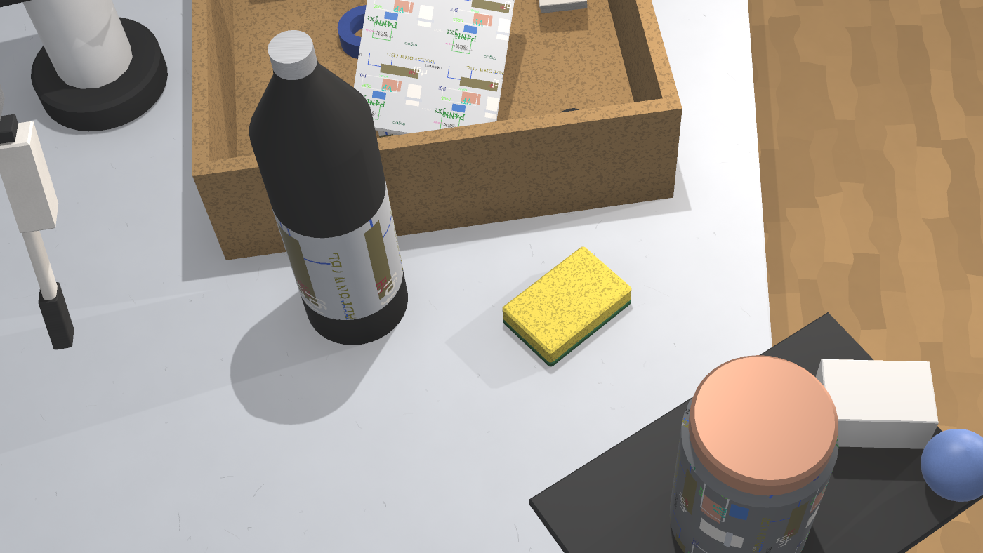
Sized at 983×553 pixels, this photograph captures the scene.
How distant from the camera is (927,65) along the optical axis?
7.494 feet

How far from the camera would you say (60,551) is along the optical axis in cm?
100.2

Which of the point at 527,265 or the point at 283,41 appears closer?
the point at 283,41

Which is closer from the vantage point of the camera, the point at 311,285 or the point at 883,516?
the point at 883,516

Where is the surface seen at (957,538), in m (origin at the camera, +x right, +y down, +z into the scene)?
(0.646, 0.363, 1.802)

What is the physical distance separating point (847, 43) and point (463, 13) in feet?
4.488

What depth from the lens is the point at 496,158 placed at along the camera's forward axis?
1.079 m

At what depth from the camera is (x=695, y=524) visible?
67.1 cm

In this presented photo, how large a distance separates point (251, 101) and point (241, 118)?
0.023m

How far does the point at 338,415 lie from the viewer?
1.055 metres

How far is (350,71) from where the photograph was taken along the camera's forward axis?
49.59 inches

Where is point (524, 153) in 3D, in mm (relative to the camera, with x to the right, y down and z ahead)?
(28, -102, 1079)

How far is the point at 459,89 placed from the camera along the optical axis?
1.139 meters

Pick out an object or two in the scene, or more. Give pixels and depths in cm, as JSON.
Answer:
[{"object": "jar", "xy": [753, 458], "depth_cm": 61.1}, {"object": "ball", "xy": [954, 464], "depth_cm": 69.9}]

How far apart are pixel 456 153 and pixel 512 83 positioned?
7.79 inches

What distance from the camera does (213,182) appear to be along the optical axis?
3.468 feet

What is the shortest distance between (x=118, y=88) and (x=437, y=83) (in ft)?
1.031

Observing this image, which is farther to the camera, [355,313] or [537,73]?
[537,73]
